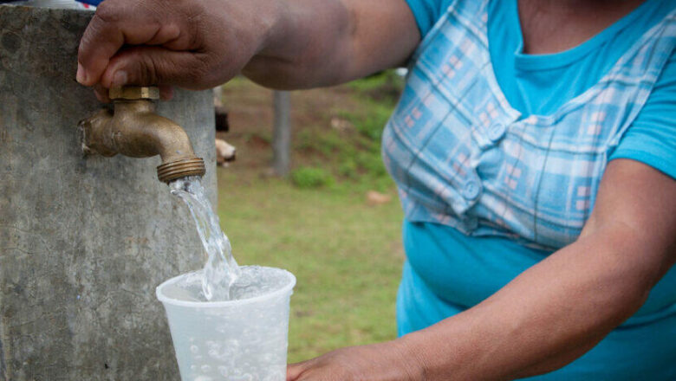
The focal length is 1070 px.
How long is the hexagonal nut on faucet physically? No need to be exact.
3cm

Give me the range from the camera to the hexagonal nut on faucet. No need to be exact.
64cm

